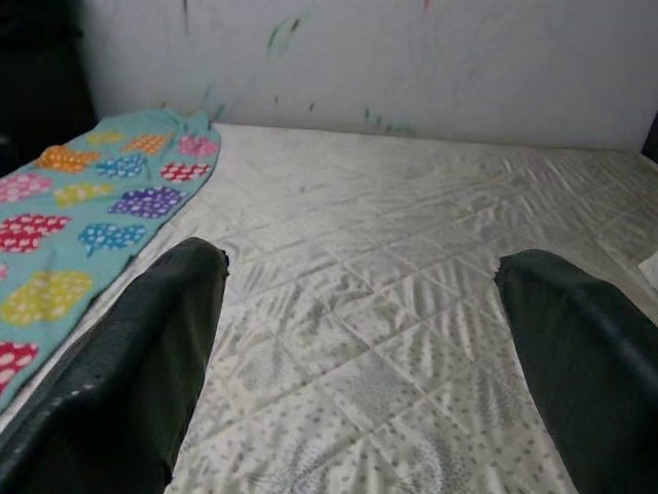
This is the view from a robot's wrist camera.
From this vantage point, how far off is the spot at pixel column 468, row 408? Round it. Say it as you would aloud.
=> Fifty-one centimetres.
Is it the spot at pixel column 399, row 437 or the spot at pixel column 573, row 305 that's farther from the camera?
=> The spot at pixel column 399, row 437.
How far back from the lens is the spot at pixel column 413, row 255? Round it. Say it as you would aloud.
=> Seventy-nine centimetres.
